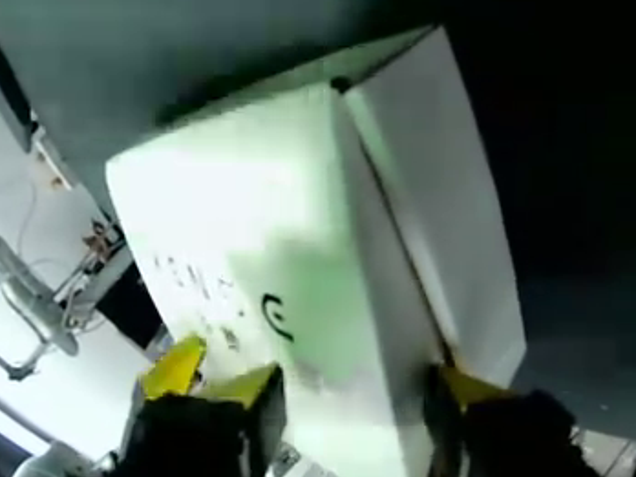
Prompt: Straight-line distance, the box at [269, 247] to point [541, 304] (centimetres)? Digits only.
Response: 10.4

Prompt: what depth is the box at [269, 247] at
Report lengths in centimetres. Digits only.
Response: 10.5

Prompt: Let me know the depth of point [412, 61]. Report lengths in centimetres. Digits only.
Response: 7.4

